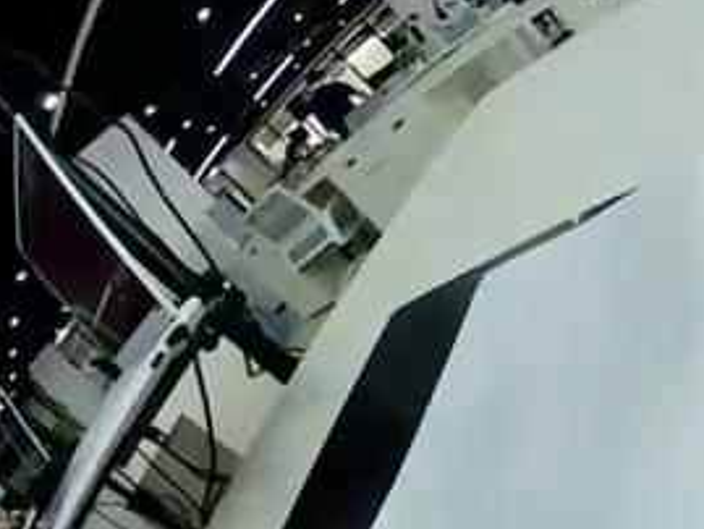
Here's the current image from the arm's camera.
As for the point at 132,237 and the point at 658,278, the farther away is the point at 132,237.
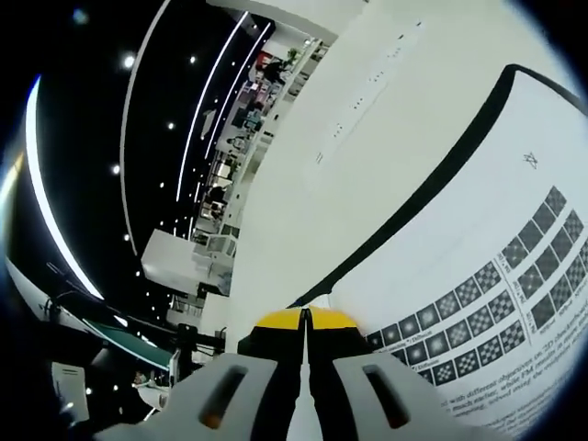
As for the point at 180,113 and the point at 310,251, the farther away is the point at 180,113.
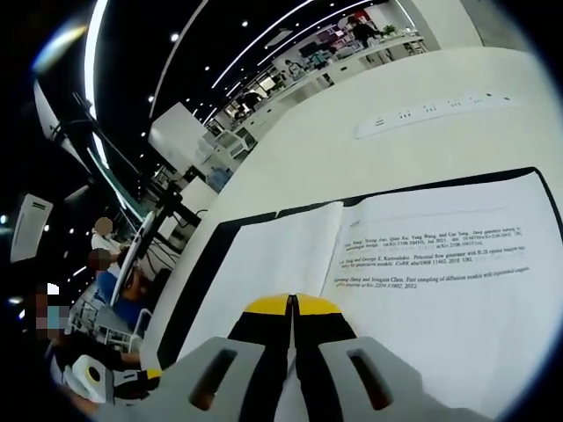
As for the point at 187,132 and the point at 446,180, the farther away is the point at 187,132.
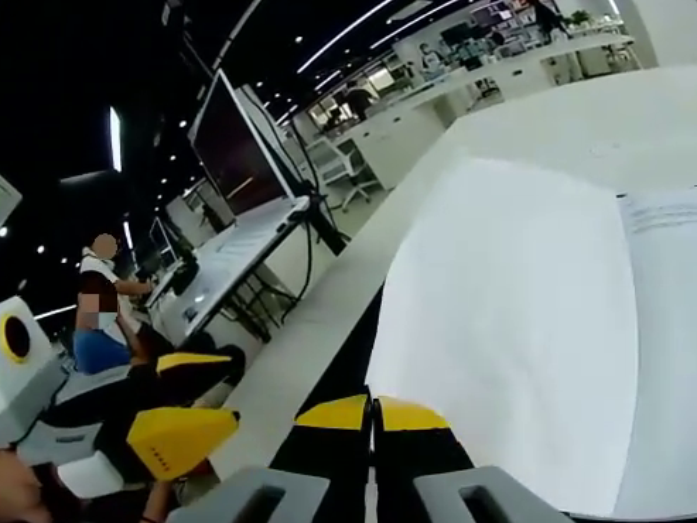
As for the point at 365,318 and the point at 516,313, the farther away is the point at 365,318.
